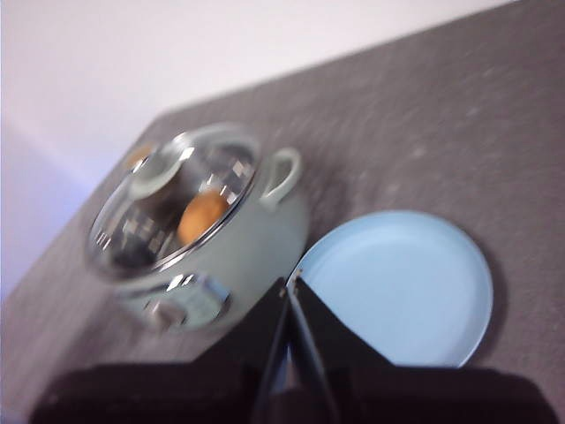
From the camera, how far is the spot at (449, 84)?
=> approx. 57.0 cm
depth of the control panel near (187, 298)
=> approx. 38.2 cm
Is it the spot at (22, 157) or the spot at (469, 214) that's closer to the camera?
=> the spot at (469, 214)
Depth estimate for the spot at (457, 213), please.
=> approx. 42.2 cm
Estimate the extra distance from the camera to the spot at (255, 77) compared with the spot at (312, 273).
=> approx. 48.8 cm
